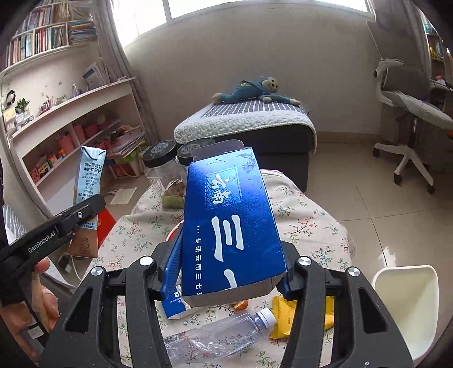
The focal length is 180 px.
> If a depth cutoff kept only the closer of the plush toy and the yellow packet at (283, 314), would the plush toy be kept?
A) no
B) yes
A)
> If someone said the plush toy is nearer the camera than the yellow packet at (283, 314), would they be right or wrong?
A) right
B) wrong
B)
